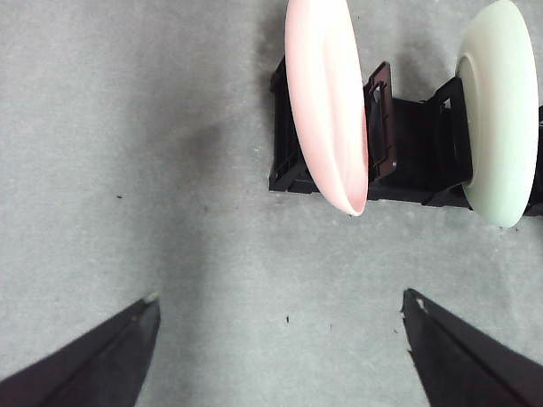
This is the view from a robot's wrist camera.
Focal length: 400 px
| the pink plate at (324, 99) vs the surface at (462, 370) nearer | surface at (462, 370) |
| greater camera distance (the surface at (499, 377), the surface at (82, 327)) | surface at (82, 327) |
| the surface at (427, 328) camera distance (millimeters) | 100 |
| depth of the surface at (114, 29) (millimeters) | 386 |
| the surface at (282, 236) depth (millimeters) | 380 |
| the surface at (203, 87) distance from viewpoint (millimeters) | 396 |
